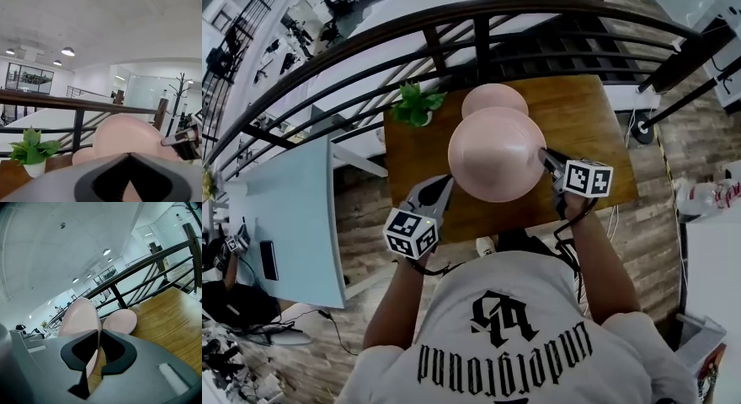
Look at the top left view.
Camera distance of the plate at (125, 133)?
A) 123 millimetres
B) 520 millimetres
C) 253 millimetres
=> C
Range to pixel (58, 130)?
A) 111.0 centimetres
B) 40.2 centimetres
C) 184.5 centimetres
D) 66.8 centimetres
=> D
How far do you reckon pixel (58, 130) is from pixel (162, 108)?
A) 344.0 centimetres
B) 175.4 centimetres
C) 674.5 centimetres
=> B
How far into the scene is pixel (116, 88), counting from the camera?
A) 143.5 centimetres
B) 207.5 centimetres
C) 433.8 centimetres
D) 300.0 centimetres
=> C
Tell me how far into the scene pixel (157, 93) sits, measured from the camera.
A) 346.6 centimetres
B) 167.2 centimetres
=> A
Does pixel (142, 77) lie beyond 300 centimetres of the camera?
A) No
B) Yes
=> B
